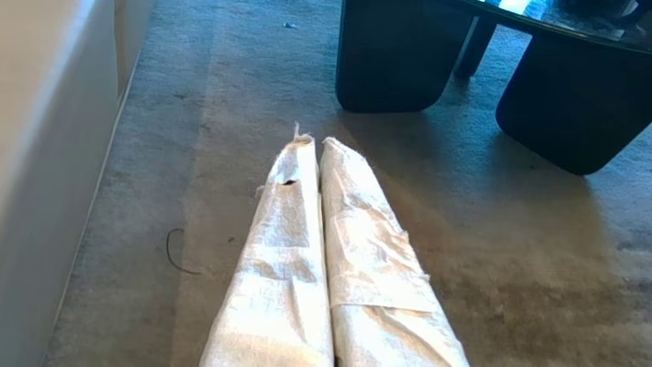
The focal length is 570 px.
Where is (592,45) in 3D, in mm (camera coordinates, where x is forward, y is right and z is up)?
(752, 331, 173)

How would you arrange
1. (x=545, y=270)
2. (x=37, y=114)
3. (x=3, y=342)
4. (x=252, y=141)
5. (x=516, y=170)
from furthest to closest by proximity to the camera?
(x=516, y=170) → (x=252, y=141) → (x=545, y=270) → (x=37, y=114) → (x=3, y=342)

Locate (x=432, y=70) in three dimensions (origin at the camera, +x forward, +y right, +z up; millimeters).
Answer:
(1238, 221, 238)

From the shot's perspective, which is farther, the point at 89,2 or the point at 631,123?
the point at 631,123

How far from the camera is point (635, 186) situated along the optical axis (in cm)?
129.7

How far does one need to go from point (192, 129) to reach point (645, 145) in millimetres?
1058

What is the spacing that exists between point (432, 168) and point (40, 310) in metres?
0.850

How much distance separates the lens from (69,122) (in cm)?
55.5

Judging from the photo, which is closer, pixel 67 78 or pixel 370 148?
pixel 67 78

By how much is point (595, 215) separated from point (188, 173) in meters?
0.809

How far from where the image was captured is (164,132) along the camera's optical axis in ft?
3.637

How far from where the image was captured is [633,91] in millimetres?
1119

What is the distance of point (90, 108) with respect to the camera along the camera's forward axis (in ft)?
2.127

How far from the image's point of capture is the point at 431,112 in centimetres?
133.8

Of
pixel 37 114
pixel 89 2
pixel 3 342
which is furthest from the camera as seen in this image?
pixel 89 2

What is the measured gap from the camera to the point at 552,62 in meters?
1.190

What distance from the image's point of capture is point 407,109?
131.3cm

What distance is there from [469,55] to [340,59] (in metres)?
0.433

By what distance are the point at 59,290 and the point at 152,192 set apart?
41.7cm

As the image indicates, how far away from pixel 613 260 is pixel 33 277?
1.012 metres

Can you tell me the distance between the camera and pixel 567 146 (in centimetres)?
125.7

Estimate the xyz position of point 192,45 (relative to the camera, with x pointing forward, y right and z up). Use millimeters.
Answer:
(1352, -327, 334)

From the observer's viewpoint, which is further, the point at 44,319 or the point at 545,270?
the point at 545,270
